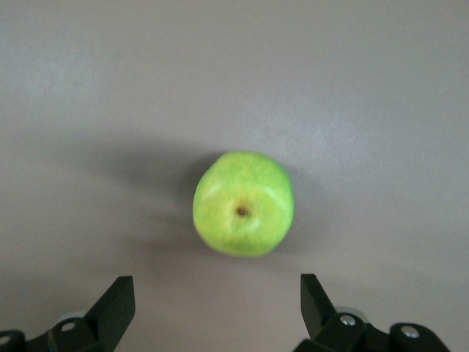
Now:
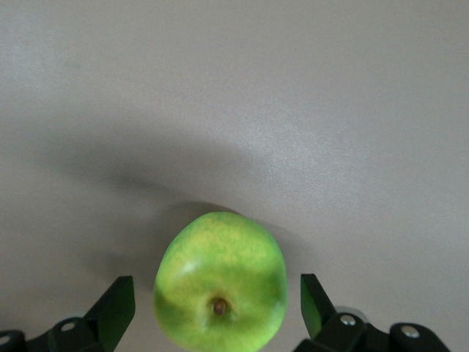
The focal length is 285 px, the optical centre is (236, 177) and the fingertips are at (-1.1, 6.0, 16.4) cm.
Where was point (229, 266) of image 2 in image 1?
[246, 178]
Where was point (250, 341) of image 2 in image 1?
[267, 235]
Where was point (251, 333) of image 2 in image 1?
[267, 228]
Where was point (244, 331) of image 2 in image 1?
[262, 226]
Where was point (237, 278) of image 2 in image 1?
[253, 185]
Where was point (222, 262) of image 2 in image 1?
[240, 176]
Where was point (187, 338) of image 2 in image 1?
[220, 236]
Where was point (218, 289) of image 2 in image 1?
[240, 195]
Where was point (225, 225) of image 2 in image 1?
[241, 153]
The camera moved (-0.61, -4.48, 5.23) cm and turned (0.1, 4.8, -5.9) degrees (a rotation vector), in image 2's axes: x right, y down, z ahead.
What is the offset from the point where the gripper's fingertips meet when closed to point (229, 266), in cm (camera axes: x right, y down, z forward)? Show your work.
Match in image 1: (246, 178)
Lens distortion: small
With the camera's turn undone = (246, 178) rotated by (-0.1, -4.8, 5.9) degrees = (222, 178)
Shift in y = 178 − 266 = -88 px
Pixels from centre = 178 − 177 = 1 px
Depth = (focal length × move down − pixels from centre × move ahead) / shift = (285 × (-4.48) − 1 × 5.23) / (-88) = (-1276.8 − 5.23) / (-88) = -1282.03 / (-88) = 14.6 cm
Right of the camera = (x − centre x) × depth / focal length = (229 − 236) × 14.6 / 285 = -0.4 cm
Down from the camera = (y − centre y) × depth / focal length = (266 − 177) × 14.6 / 285 = 4.6 cm
Offset = (right, down, depth) − fingertips = (-0.4, 4.6, 14.6) − (-1.1, 6.0, 16.4) = (0.7, -1.4, -1.8) cm
Would closing now pinch that exact spot? maybe
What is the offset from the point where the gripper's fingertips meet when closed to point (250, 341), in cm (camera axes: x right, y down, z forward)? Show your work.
Match in image 1: (267, 235)
Lens distortion: small
With the camera's turn undone = (267, 235) rotated by (-0.1, -4.8, 5.9) degrees = (237, 237)
Shift in y = 237 − 341 = -104 px
Pixels from centre = 237 − 177 = 60 px
Depth = (focal length × move down − pixels from centre × move ahead) / shift = (285 × (-4.48) − 60 × 5.23) / (-104) = (-1276.8 − 313.8) / (-104) = -1590.6 / (-104) = 15.3 cm
Right of the camera = (x − centre x) × depth / focal length = (250 − 236) × 15.3 / 285 = 0.8 cm
Down from the camera = (y − centre y) × depth / focal length = (341 − 177) × 15.3 / 285 = 8.8 cm
Offset = (right, down, depth) − fingertips = (0.8, 8.8, 15.3) − (-1.1, 6.0, 16.4) = (1.9, 2.8, -1.1) cm
Would closing now pinch that exact spot? no
